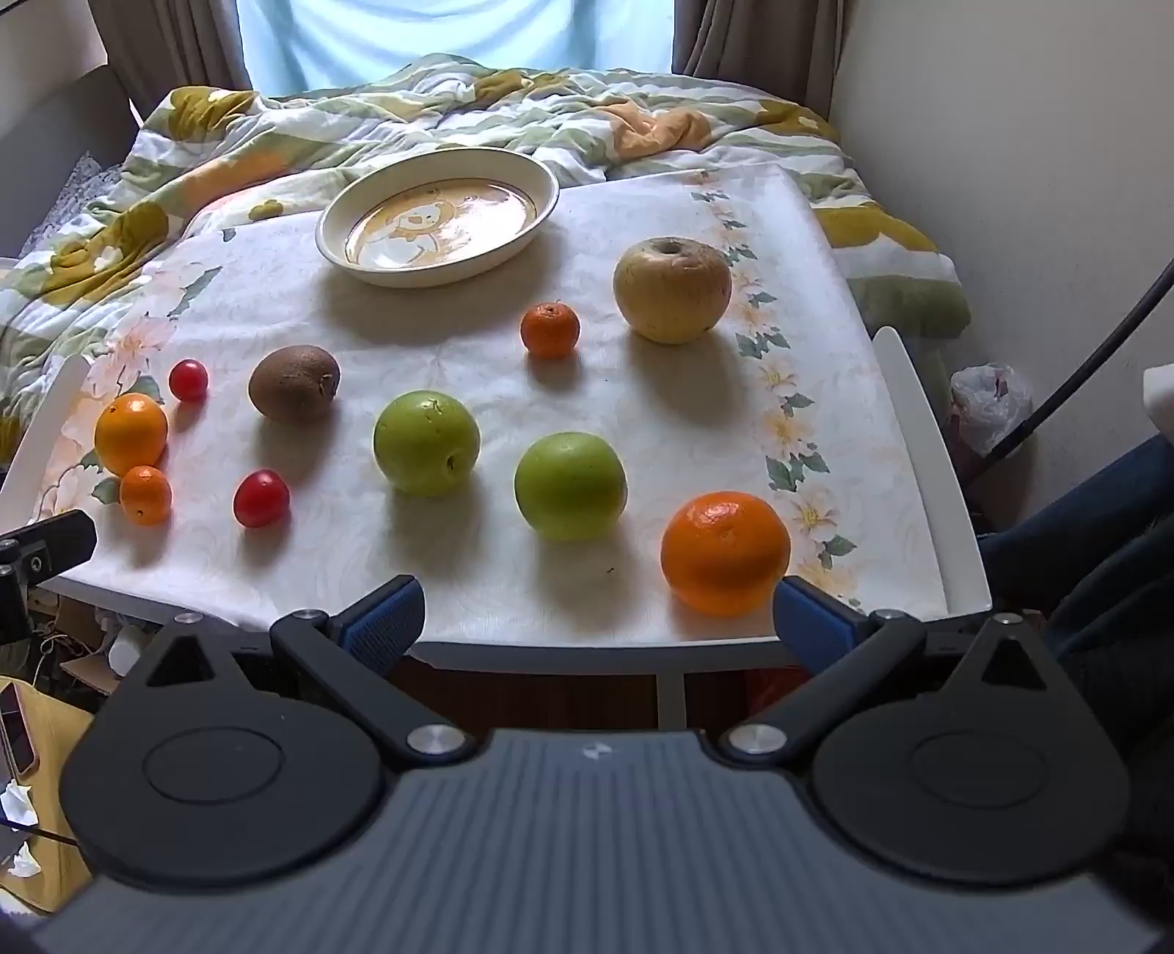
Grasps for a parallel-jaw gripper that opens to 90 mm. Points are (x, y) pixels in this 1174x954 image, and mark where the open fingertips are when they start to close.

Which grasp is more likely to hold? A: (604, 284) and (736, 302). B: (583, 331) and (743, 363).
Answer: A

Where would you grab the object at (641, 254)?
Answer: [[597, 284], [743, 307]]

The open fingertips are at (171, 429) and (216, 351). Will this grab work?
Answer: No

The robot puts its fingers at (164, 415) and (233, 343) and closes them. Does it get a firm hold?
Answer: No

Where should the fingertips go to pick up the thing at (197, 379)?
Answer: [[177, 409], [208, 367]]

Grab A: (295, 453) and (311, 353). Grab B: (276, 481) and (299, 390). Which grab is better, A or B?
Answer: A

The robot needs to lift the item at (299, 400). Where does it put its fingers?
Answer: [[241, 414], [363, 384]]

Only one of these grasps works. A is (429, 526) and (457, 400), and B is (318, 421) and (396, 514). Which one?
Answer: A

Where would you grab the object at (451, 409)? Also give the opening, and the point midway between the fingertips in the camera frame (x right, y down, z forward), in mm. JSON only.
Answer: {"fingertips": [[367, 454], [503, 462]], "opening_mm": 74, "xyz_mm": [-82, 3, 270]}

